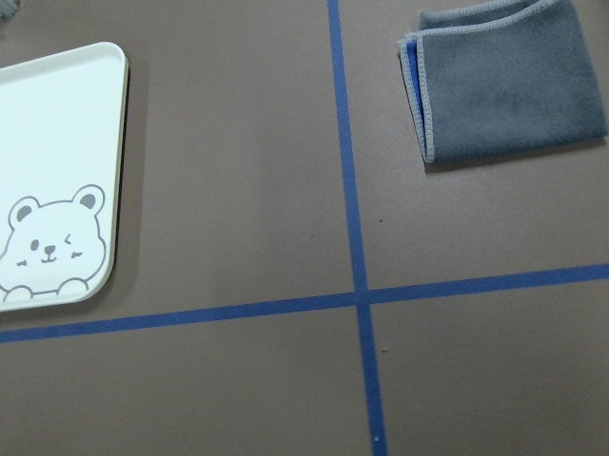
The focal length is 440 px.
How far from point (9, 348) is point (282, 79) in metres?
0.331

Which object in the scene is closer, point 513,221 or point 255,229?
point 513,221

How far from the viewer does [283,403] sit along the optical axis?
0.307 m

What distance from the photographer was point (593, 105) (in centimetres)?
30.6

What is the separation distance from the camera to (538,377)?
0.901 feet

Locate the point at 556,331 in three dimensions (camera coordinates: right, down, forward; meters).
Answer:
(0.160, 0.067, 0.280)

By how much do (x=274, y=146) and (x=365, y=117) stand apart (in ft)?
0.262

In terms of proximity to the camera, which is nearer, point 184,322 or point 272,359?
point 272,359

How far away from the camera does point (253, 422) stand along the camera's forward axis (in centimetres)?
30.7

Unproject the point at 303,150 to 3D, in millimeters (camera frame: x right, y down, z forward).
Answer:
(-2, -63, 365)

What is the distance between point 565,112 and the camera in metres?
0.310

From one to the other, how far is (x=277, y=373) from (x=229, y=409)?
0.140ft

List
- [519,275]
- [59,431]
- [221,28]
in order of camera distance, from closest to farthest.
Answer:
1. [519,275]
2. [59,431]
3. [221,28]

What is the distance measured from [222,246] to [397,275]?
5.53 inches

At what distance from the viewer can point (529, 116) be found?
31.8 cm

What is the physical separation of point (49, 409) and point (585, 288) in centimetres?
40.3

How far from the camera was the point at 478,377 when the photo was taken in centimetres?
28.3

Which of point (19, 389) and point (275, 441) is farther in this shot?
point (19, 389)

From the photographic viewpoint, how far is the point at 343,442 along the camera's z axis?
29.0 centimetres

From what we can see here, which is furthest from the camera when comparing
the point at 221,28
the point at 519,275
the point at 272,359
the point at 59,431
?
the point at 221,28

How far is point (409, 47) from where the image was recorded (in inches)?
14.22

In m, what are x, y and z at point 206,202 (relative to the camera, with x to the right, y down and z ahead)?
(-0.084, -0.020, 0.372)

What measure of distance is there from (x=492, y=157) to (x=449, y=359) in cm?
15.0
